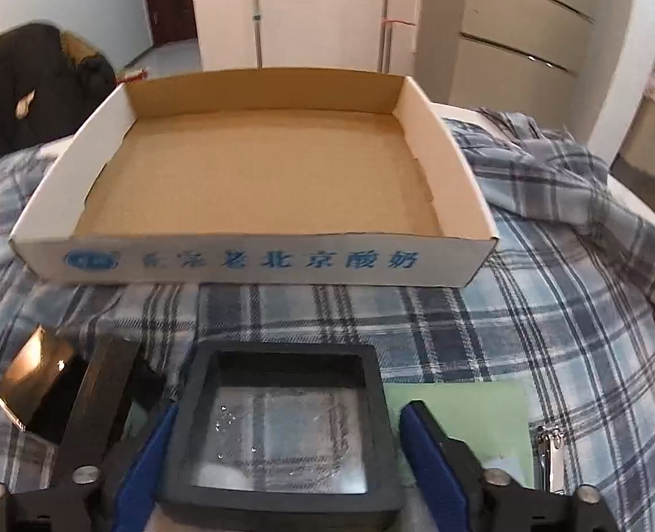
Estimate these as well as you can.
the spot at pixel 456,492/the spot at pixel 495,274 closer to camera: the spot at pixel 456,492
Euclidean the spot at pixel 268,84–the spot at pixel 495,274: 9 in
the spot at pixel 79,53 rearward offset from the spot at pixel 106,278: 29 in
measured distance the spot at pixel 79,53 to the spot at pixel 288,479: 57 in
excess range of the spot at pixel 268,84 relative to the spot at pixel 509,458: 6 in
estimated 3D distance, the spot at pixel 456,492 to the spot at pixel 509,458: 3 in
